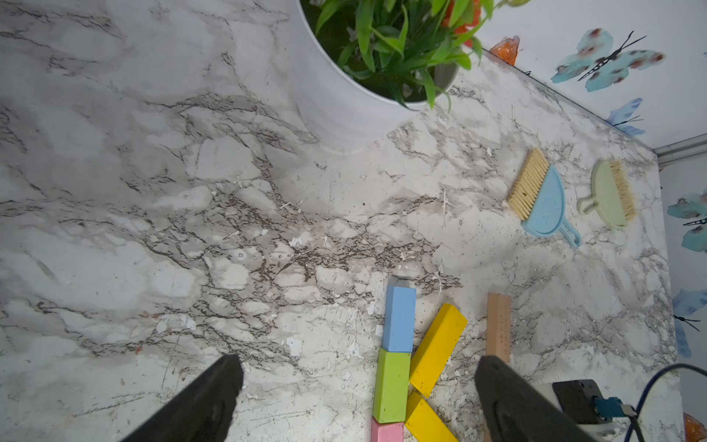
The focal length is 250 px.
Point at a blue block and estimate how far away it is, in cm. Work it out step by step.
Location: (398, 327)
Edges: (385, 318), (414, 321)
Size in the image = √((414 - 385)² + (321 - 318)²) = 29 px
Actual size ≈ 3.1 cm
Depth = focal length · actual size / size in the image = 250 · 3.1 / 29 = 26.7 cm
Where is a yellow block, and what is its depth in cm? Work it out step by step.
Location: (433, 353)
Edges: (421, 342), (449, 357)
Size in the image = √((449 - 421)² + (357 - 342)²) = 32 px
Actual size ≈ 3.5 cm
Depth = focal length · actual size / size in the image = 250 · 3.5 / 32 = 27.3 cm
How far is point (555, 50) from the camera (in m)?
0.394
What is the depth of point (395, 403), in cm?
24.3
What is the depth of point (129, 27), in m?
0.210
